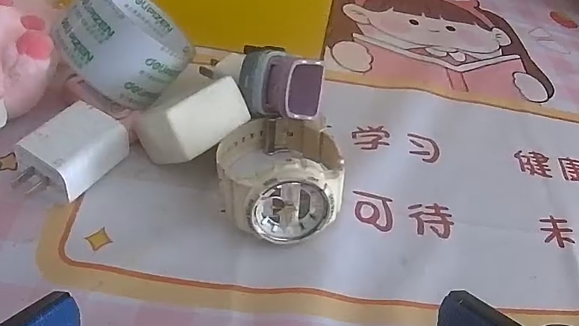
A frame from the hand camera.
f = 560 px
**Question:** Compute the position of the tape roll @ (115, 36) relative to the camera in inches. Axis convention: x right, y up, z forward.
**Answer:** (-3.1, 2.8, 11.6)

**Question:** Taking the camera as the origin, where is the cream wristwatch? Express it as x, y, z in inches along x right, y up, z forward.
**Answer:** (0.5, -0.1, 10.3)

